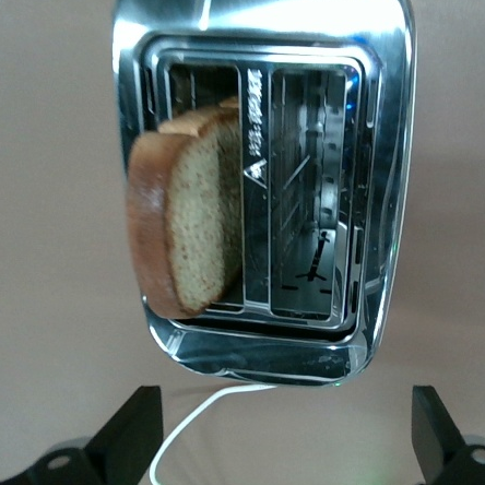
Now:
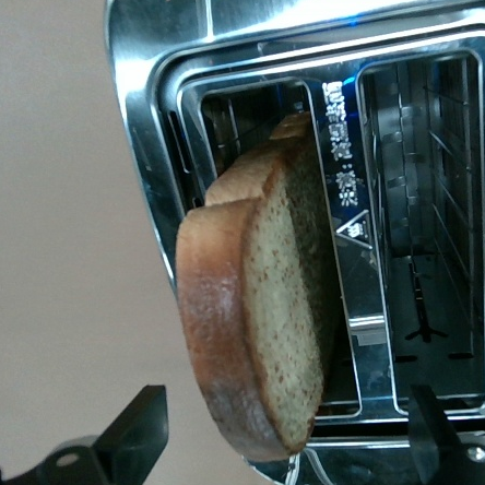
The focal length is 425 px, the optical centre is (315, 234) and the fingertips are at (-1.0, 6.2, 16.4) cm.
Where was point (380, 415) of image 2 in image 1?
[257, 316]
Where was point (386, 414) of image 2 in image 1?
[261, 315]
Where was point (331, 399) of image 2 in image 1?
[225, 301]
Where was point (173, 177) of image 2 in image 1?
[141, 114]
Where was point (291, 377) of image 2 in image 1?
[194, 262]
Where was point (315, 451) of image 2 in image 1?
[206, 337]
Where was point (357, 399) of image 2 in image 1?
[243, 301]
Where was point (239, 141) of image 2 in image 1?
[195, 101]
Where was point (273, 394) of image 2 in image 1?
[176, 262]
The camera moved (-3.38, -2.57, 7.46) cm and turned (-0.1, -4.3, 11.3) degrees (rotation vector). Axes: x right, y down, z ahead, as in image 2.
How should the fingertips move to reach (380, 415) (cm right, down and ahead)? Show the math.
In image 1: (257, 316)
Lens distortion: small
With the camera's turn undone = (257, 316) rotated by (0.1, 4.3, -11.3) degrees = (306, 321)
Parallax in y = 321 - 415 = -94 px
Pixels from centre = 321 - 234 = 87 px
Depth = (focal length * move down - pixels from centre * move ahead) / parallax = (425 * (-2.57) - 87 * 7.46) / (-94) = (-1092.25 - 649.02) / (-94) = -1741.27 / (-94) = 18.5 cm
Right of the camera = (x - centre x) * depth / focal length = (380 - 315) * 18.5 / 425 = 2.8 cm
Down from the camera = (y - centre y) * depth / focal length = (415 - 234) * 18.5 / 425 = 7.9 cm
From the fingertips = (right, down, depth) - fingertips = (2.8, 7.9, 18.5) - (-1.0, 6.2, 16.4) = (3.8, 1.7, 2.1) cm
If I closed now, would that point be between the fingertips? no
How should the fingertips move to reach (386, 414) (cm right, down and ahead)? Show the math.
In image 1: (261, 315)
Lens distortion: small
With the camera's turn undone = (261, 315) rotated by (0.1, 4.3, -11.3) degrees = (310, 320)
Parallax in y = 320 - 414 = -94 px
Pixels from centre = 320 - 234 = 86 px
Depth = (focal length * move down - pixels from centre * move ahead) / parallax = (425 * (-2.57) - 86 * 7.46) / (-94) = (-1092.25 - 641.56) / (-94) = -1733.81 / (-94) = 18.4 cm
Right of the camera = (x - centre x) * depth / focal length = (386 - 315) * 18.4 / 425 = 3.1 cm
Down from the camera = (y - centre y) * depth / focal length = (414 - 234) * 18.4 / 425 = 7.8 cm
From the fingertips = (right, down, depth) - fingertips = (3.1, 7.8, 18.4) - (-1.0, 6.2, 16.4) = (4.1, 1.6, 2.0) cm
If I closed now, would that point be between the fingertips? no
